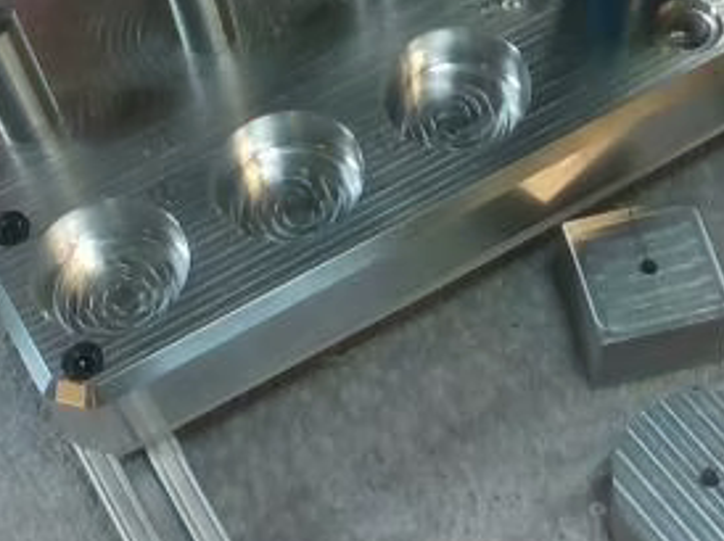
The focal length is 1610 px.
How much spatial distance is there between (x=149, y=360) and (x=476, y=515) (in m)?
0.10

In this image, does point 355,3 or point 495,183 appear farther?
point 355,3

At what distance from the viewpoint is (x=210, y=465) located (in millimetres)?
449

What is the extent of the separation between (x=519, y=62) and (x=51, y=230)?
0.13 m

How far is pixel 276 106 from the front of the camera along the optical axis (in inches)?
17.24

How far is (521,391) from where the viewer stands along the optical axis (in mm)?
451

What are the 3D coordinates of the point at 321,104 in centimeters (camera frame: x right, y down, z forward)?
(-1.1, -4.5, 43.7)

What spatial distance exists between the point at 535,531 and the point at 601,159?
0.339 ft

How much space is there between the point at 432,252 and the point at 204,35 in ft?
0.28

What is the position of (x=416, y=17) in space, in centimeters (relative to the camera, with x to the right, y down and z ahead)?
(1.5, -7.1, 44.9)

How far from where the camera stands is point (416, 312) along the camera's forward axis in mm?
466

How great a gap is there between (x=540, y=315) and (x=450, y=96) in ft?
0.23

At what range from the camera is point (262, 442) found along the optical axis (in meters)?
0.45

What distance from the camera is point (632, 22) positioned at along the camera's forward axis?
0.44 m

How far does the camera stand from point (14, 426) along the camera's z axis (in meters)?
0.46

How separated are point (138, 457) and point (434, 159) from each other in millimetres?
111

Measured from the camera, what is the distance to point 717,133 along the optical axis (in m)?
0.46

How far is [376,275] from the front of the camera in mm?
426

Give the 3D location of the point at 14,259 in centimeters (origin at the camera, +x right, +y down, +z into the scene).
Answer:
(-8.9, -0.3, 42.0)

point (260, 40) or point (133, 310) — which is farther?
point (260, 40)
